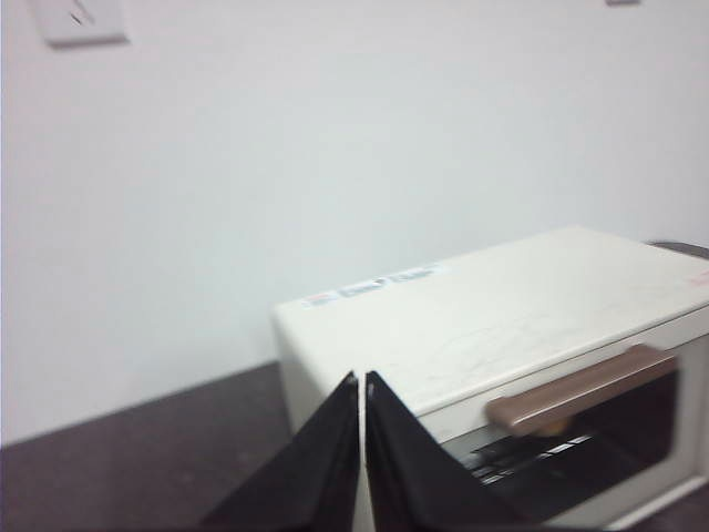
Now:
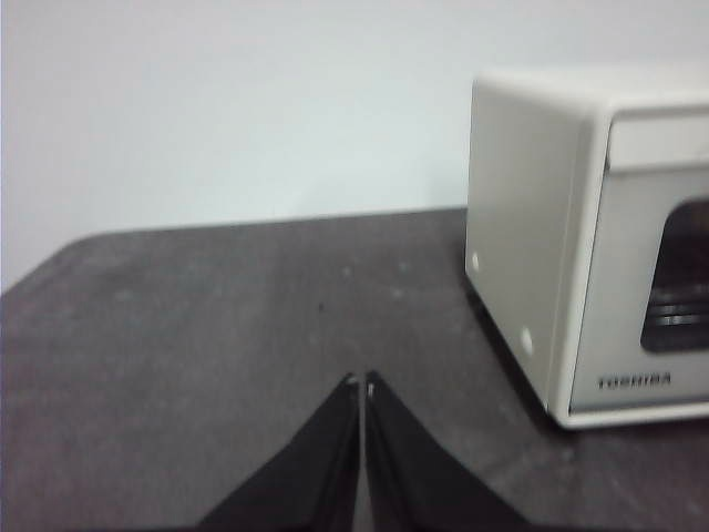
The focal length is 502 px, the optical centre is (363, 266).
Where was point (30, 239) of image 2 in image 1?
out of view
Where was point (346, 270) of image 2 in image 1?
[187, 475]
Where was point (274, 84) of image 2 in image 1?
[77, 289]
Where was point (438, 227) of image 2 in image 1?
[271, 390]
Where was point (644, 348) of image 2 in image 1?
out of view
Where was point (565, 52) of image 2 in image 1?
[349, 217]
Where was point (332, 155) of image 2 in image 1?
[153, 339]
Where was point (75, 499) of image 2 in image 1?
out of view
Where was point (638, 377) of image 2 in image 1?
out of view
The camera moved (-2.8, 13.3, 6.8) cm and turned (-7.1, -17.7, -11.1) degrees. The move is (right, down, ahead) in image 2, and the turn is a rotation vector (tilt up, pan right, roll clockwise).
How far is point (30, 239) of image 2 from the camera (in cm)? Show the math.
Same point in image 1: out of view, so can't triangulate
Depth by eye ≈ 74.6 cm
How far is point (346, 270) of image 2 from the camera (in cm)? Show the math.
Same point in image 1: (187, 475)
Lens distortion: small
With the camera's turn undone = (187, 475) rotated by (7.1, 17.7, 11.1) degrees = (324, 375)
Shift in y = 375 - 270 = 105 px
Pixels from centre = 375 - 266 = 109 px
Depth = (focal length * move down - pixels from centre * move ahead) / shift = (502 * 13.3 - 109 * 6.8) / 105 = (6676.6 - 741.2) / 105 = 5935.4 / 105 = 56.5 cm
